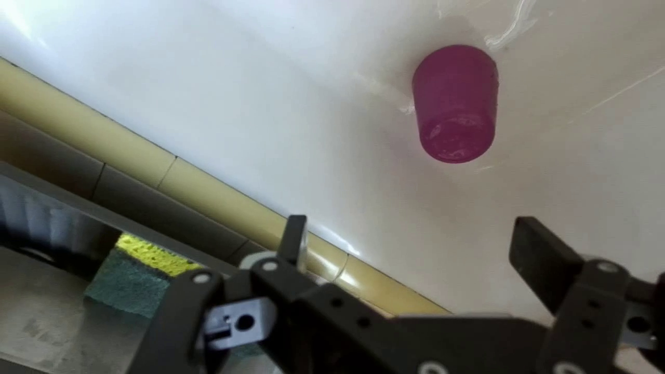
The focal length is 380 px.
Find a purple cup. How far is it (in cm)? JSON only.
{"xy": [457, 104], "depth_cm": 28.8}
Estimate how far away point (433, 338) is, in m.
0.088
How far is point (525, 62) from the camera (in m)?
0.330
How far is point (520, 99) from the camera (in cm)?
35.5
